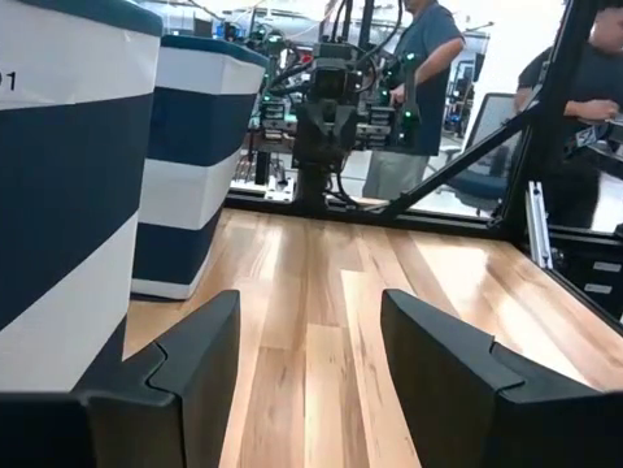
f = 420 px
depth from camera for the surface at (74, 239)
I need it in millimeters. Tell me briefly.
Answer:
The surface at (74, 239) has a depth from the camera of 151 millimeters.
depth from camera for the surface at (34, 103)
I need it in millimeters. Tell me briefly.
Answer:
The surface at (34, 103) has a depth from the camera of 103 millimeters.
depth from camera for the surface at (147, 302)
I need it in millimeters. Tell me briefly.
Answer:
The surface at (147, 302) has a depth from the camera of 427 millimeters.
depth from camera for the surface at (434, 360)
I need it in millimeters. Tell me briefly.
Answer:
The surface at (434, 360) has a depth from the camera of 78 millimeters.
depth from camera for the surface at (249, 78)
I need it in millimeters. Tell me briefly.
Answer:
The surface at (249, 78) has a depth from the camera of 426 millimeters.
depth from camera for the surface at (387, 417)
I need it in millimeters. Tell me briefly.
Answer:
The surface at (387, 417) has a depth from the camera of 327 millimeters.
